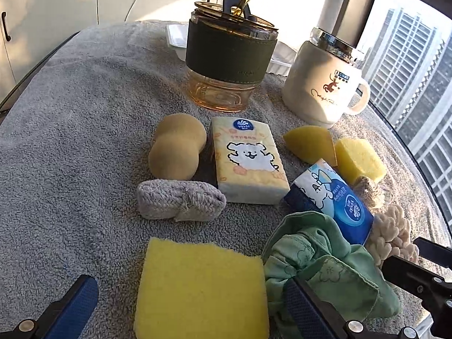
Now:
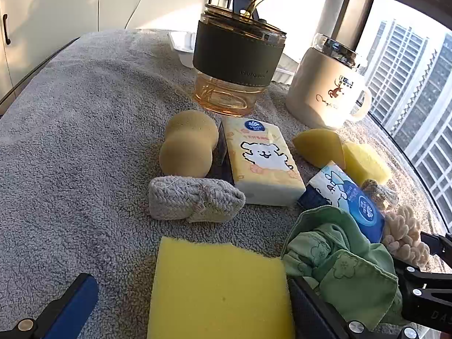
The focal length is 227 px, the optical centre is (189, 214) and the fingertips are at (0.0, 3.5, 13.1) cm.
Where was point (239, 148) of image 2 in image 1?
[225, 149]
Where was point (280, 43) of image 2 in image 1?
[272, 40]
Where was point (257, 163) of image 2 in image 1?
[241, 164]
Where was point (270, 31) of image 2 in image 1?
[260, 28]
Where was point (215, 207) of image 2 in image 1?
[198, 209]
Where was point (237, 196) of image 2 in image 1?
[218, 198]
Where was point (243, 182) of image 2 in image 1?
[226, 183]
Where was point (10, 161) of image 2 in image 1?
[14, 165]
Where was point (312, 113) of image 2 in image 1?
[307, 107]
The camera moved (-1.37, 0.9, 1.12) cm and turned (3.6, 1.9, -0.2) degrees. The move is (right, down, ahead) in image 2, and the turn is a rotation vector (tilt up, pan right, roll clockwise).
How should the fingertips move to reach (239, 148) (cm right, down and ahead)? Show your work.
In image 1: (225, 149)
Lens distortion: small
With the camera's turn undone = (225, 149) rotated by (-3.6, -1.9, 0.2) degrees = (217, 165)
Disparity in x = 217 - 239 = -22 px
Pixels from centre = 217 - 189 = 28 px
Depth = (focal length · move right - pixels from centre · move ahead) / disparity = (227 · (-1.37) - 28 · 1.12) / (-22) = (-310.99 - 31.36) / (-22) = -342.35 / (-22) = 15.6 cm
Right of the camera ≈ 3.6 cm
Down from the camera ≈ -4.7 cm
From the fingertips = (right, down, depth) - fingertips = (3.6, -4.7, 15.6) - (0.0, 3.5, 13.1) = (3.6, -8.2, 2.5) cm
Between the fingers? no
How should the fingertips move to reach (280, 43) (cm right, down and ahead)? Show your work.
In image 1: (272, 40)
Lens distortion: too large to triangulate
Depth ≈ 15.3 cm
Right of the camera ≈ 8.4 cm
Down from the camera ≈ -15.8 cm
From the fingertips = (right, down, depth) - fingertips = (8.4, -15.8, 15.3) - (0.0, 3.5, 13.1) = (8.4, -19.3, 2.2) cm
Between the fingers? no
